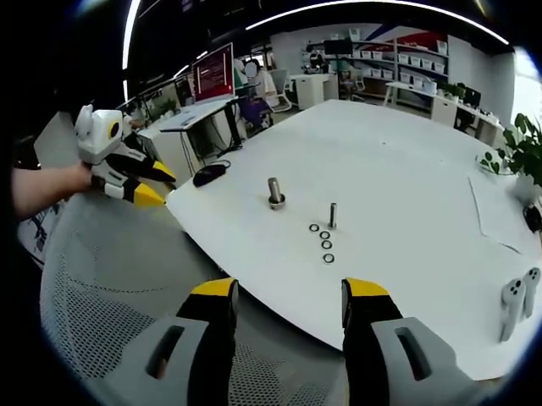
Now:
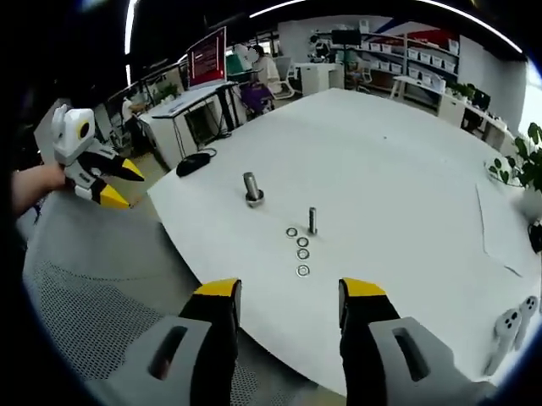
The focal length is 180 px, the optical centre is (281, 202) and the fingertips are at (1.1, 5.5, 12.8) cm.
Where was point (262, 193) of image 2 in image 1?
[283, 197]
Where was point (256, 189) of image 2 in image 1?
[278, 193]
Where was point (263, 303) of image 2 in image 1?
[295, 290]
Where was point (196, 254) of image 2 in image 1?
[226, 256]
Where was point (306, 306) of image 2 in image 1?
[335, 288]
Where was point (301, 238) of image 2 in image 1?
[323, 232]
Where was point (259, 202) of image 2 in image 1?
[281, 205]
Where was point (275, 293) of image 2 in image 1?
[305, 280]
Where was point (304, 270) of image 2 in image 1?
[330, 258]
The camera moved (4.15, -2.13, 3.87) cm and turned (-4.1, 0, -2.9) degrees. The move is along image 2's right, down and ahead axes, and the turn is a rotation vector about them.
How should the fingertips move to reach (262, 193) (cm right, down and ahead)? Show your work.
In image 1: (283, 197)
Lens distortion: small
Corrected for the turn = (283, 197) rotated by (4.1, 0, 2.9) degrees = (284, 184)
Parallax in x = 284 − 262 = 22 px
Pixels from centre = 284 − 281 = 3 px
Depth = (focal length × move right − pixels from centre × move ahead) ÷ parallax = (180 × 4.15 − 3 × 3.87) ÷ 22 = (747 − 11.61) ÷ 22 = 735.39 ÷ 22 = 33.4 cm
Right of the camera ≈ -3.7 cm
Down from the camera ≈ -1.7 cm
Offset = (right, down, depth) − fingertips = (-3.7, -1.7, 33.4) − (1.1, 5.5, 12.8) = (-4.8, -7.2, 20.6) cm
Between the fingers? no
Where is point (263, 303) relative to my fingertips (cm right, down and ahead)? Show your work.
In image 1: (295, 290)
Lens distortion: too large to triangulate
Depth ≈ 21.1 cm
Right of the camera ≈ -2.4 cm
Down from the camera ≈ 13.5 cm
Offset = (right, down, depth) − fingertips = (-2.4, 13.5, 21.1) − (1.1, 5.5, 12.8) = (-3.5, 8.0, 8.3) cm
Between the fingers? no
